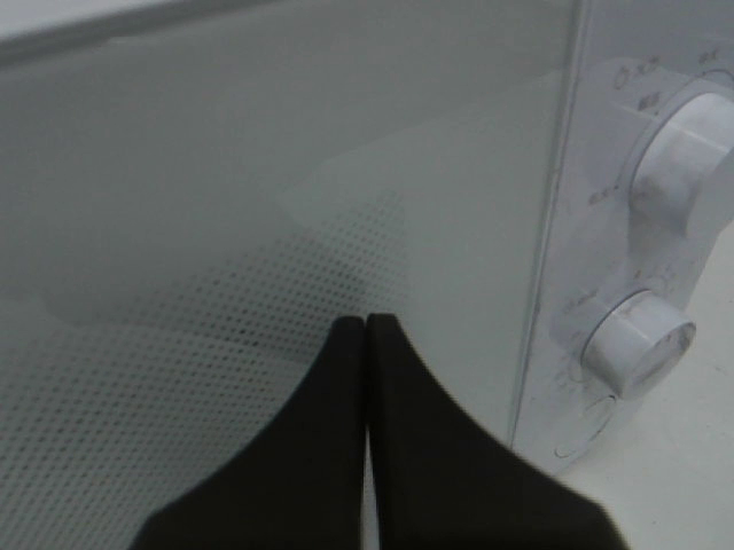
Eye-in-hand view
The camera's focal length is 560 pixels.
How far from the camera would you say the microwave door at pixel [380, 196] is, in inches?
4.4 inches, roughly.
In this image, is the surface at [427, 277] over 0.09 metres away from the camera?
Yes
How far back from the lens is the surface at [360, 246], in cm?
Maybe 11.5 centimetres.
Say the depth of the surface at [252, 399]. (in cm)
Around 11.9 centimetres.
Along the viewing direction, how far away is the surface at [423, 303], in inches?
5.4 inches, roughly.
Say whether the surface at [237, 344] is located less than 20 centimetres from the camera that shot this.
Yes
